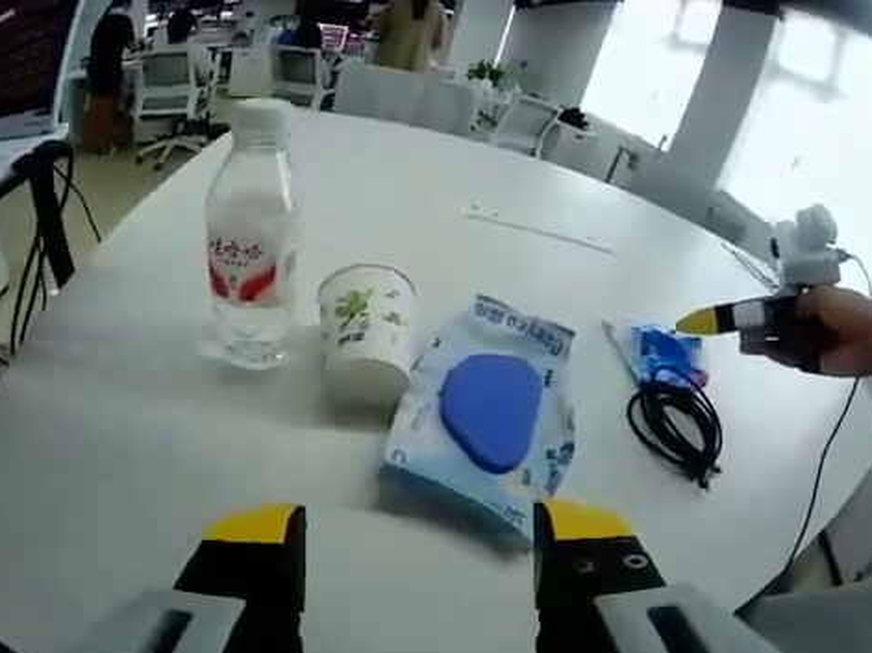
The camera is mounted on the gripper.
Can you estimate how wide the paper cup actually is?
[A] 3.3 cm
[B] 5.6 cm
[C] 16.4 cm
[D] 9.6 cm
[B] 5.6 cm
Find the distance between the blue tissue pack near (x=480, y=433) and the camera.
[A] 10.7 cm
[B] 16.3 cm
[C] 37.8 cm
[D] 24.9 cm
[D] 24.9 cm
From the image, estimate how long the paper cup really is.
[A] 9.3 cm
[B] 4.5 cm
[A] 9.3 cm
